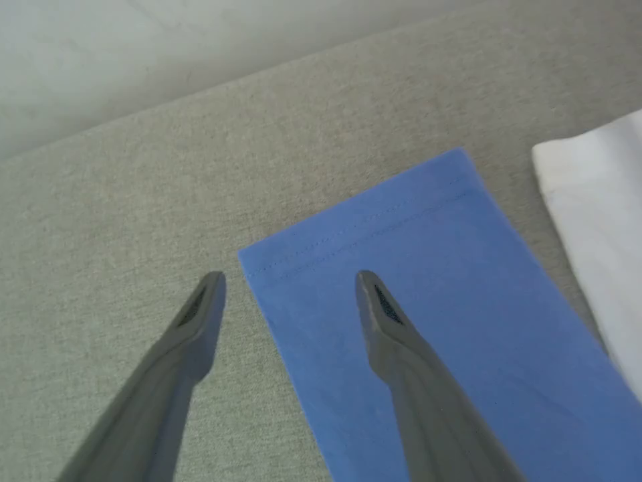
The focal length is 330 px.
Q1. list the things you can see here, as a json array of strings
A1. ["blue fabric with a stitched hem", "white fabric", "greyish-brown textured surface", "pale grey area along the top", "two dark gripper fingers"]

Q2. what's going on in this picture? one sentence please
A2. two dark gripper fingers hover over a piece of blue fabric with a stitched hem, lying on a greyish-brown woven-looking surface with some white fabric off to the right.

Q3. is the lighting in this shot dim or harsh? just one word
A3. dim

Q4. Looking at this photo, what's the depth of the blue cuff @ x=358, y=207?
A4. 17.0 cm from the camera.

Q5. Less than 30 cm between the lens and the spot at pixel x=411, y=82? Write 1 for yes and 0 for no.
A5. 1

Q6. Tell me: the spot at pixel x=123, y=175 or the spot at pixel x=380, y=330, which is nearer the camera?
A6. The spot at pixel x=380, y=330 is nearer.

